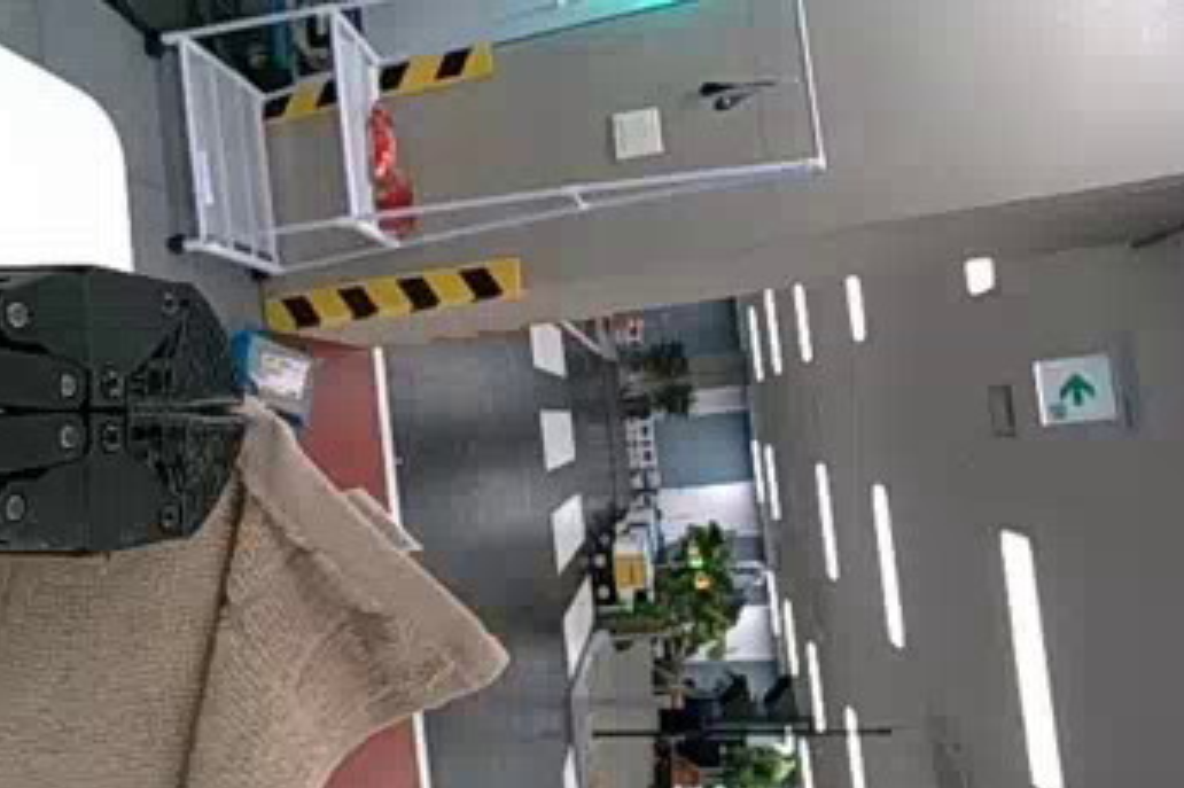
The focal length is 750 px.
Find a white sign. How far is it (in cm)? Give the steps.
Position in the image: (1072, 380)
Edge pixels: (1073, 360), (1081, 422)
Span in the image = √((1081 - 1073)² + (422 - 360)²) = 63 px
Real span ≈ 21.4 cm
Distance from the camera = focal length × real span / span in the image = 750 × 21.4 / 63 = 254.8 cm
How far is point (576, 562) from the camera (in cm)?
762.8
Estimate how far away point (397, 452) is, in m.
3.23
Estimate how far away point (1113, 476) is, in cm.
266.9
